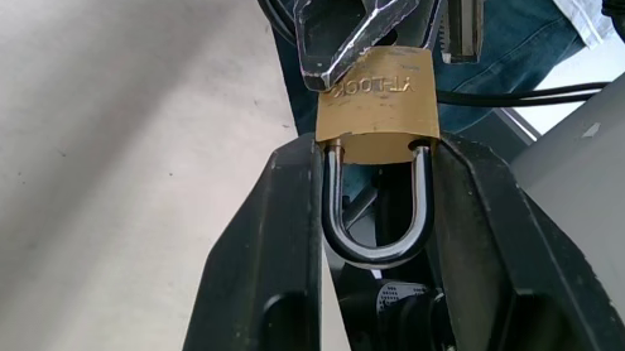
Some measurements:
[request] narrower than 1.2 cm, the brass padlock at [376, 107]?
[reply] no
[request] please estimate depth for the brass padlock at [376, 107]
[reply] Roughly 9.7 cm.
